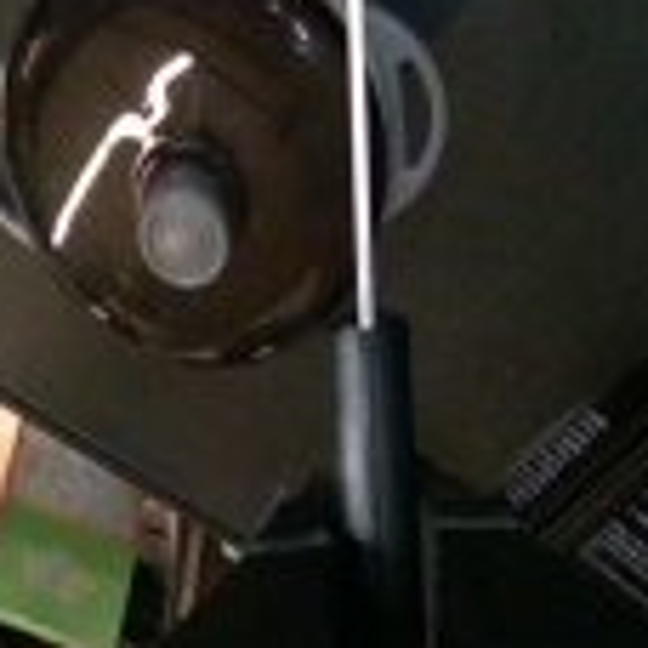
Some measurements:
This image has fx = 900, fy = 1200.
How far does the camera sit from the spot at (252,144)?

about 0.256 meters

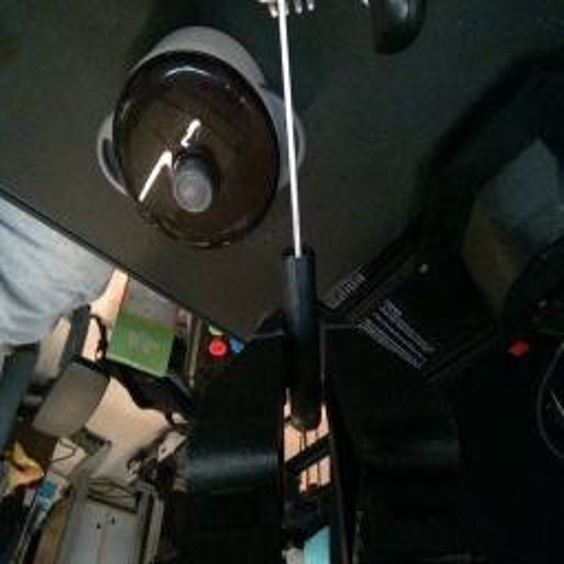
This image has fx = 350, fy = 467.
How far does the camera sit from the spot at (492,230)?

about 0.277 meters

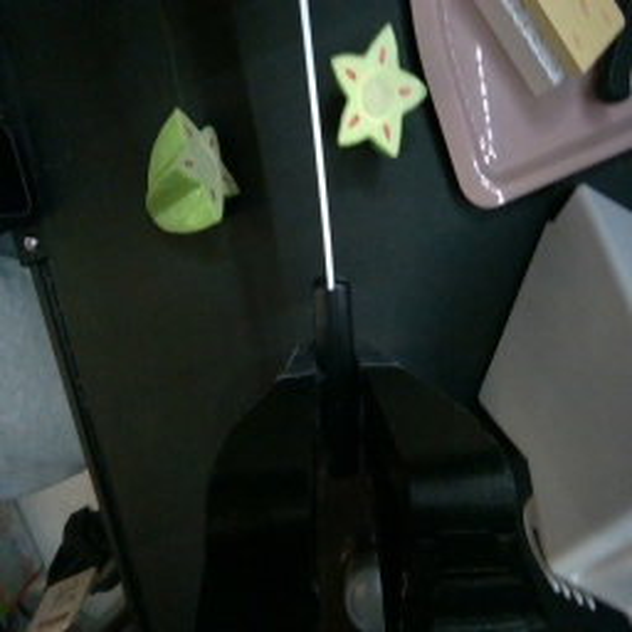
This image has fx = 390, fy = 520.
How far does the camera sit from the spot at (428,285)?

about 0.236 meters

